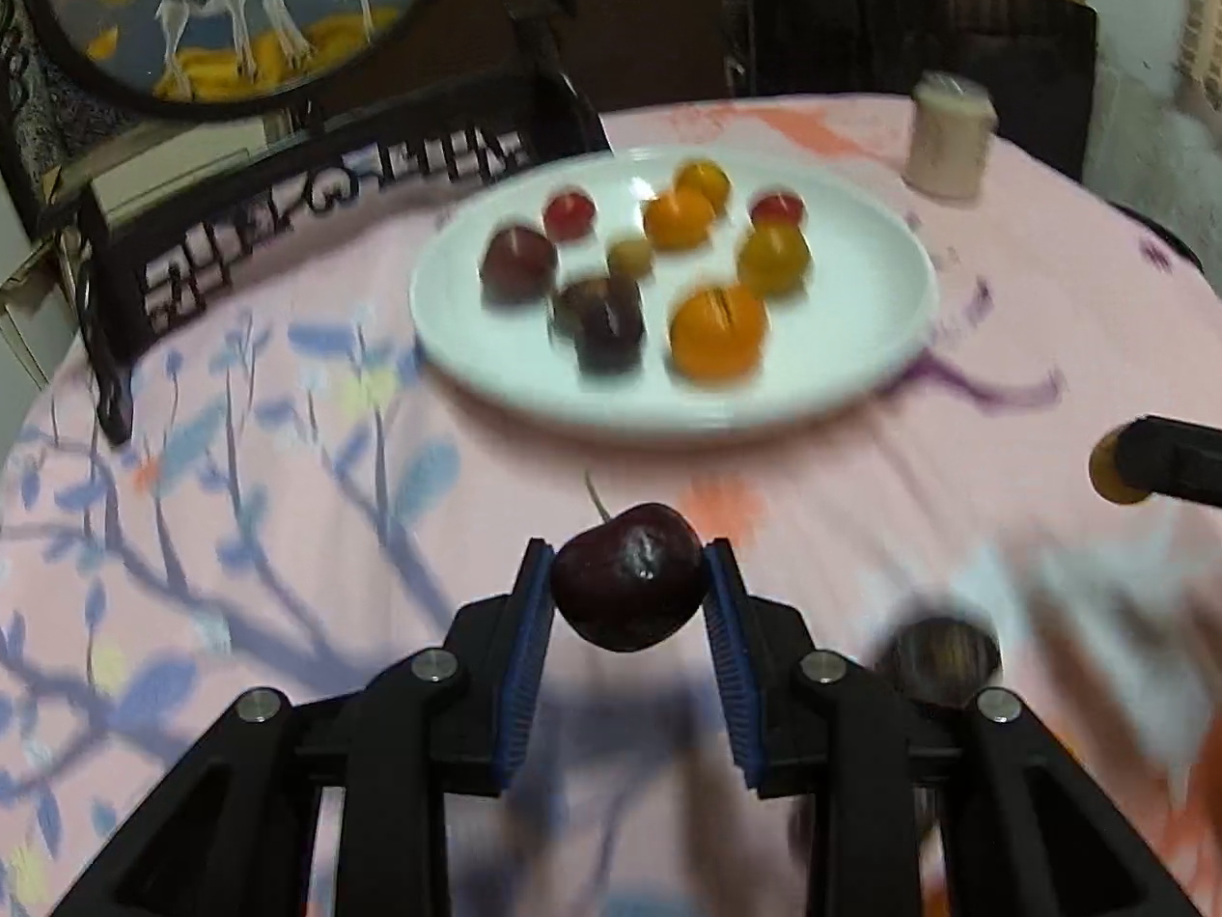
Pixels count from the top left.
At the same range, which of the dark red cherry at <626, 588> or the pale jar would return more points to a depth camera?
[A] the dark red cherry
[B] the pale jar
[B]

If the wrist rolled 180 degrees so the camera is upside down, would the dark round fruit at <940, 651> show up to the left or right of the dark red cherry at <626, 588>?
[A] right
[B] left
[B]

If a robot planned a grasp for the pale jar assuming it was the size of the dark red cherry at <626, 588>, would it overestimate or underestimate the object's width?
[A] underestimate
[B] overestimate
[A]

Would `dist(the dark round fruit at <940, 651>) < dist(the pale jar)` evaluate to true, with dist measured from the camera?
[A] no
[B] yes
[B]

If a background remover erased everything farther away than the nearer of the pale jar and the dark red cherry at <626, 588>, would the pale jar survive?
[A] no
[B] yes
[A]

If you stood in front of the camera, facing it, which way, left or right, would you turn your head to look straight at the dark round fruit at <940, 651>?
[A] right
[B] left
[B]

